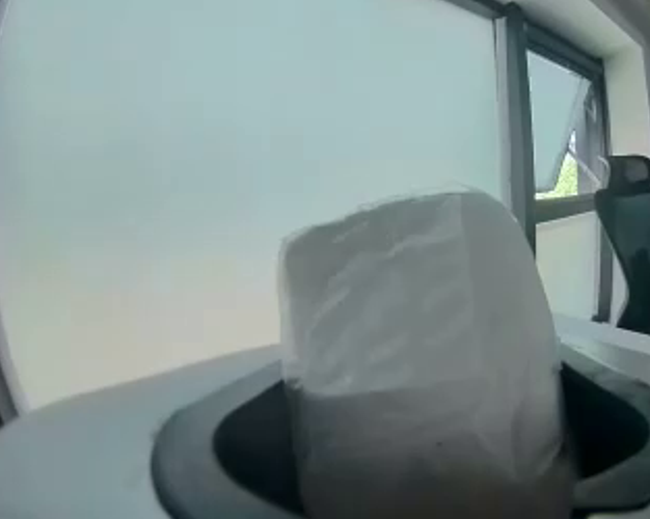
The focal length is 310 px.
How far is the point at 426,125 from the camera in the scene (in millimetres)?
905

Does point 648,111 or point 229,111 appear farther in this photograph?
point 648,111

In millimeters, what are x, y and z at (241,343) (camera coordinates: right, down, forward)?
(-217, 217, 862)

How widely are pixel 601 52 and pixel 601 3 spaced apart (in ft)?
1.61

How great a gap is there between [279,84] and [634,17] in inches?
74.61

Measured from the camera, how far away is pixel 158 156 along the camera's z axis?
70.8cm

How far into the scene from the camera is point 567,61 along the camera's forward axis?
100.7 centimetres

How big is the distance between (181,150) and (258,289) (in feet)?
1.25

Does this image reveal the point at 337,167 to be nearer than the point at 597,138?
Yes

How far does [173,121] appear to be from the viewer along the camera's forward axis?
27.54 inches

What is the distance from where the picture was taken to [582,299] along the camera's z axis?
1.38m

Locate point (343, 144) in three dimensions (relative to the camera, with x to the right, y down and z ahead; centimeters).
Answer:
(4.1, -31.5, 83.7)

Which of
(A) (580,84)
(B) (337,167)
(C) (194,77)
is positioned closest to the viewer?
(C) (194,77)

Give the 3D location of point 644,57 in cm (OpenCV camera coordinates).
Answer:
(165.2, -104.8, 84.7)

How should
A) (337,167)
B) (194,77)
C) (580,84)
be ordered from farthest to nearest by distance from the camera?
1. (580,84)
2. (337,167)
3. (194,77)

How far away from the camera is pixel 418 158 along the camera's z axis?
36.23 inches

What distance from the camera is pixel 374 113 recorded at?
0.84m

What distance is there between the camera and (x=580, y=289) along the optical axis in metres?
1.35

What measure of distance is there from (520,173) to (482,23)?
2.101 ft

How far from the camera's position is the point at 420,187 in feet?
3.10

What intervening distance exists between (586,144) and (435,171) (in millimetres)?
1231

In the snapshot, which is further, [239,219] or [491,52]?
[491,52]

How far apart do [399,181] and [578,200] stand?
0.97m
